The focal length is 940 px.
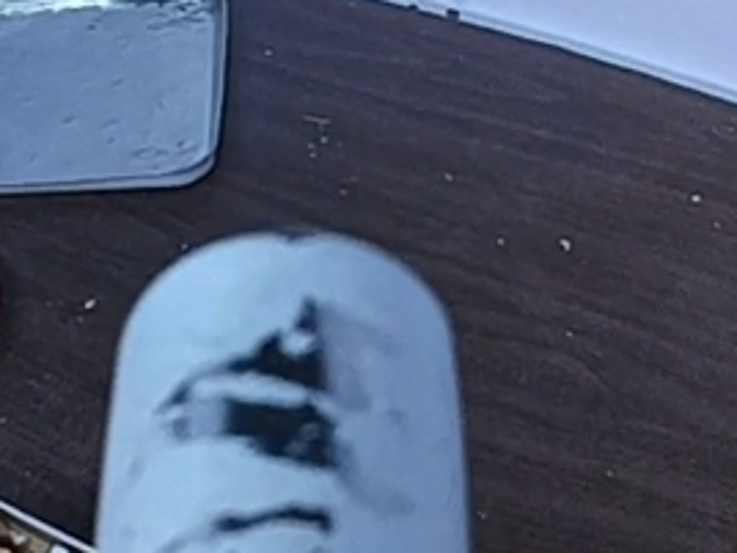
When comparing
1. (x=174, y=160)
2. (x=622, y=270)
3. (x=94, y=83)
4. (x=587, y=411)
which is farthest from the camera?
(x=94, y=83)

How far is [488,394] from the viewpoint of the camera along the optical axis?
387mm

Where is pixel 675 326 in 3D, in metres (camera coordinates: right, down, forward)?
(0.142, 0.023, 0.417)

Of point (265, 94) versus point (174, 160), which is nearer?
point (174, 160)

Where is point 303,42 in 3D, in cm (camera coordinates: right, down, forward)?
(-3.7, -13.9, 54.2)

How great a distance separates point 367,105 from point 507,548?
26.2 centimetres

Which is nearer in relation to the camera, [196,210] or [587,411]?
[587,411]

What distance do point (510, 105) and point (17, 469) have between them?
32.3cm

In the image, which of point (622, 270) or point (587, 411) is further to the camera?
point (622, 270)

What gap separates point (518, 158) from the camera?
48.6 centimetres

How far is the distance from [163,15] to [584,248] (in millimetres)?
292

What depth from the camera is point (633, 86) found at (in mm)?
536

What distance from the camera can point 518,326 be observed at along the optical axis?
411mm

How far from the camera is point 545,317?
41.5cm

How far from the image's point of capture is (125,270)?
0.418 meters

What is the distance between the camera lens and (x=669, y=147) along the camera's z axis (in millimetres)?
501

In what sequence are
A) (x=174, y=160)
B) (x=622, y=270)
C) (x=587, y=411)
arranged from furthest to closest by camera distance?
(x=174, y=160) > (x=622, y=270) > (x=587, y=411)

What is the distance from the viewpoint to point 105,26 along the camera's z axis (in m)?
0.542

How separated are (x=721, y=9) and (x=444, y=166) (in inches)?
8.35

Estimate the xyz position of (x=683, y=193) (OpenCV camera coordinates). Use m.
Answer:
(0.168, -0.042, 0.476)

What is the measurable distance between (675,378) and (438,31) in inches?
10.60

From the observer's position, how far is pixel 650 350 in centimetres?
40.7

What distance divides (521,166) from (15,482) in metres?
0.293
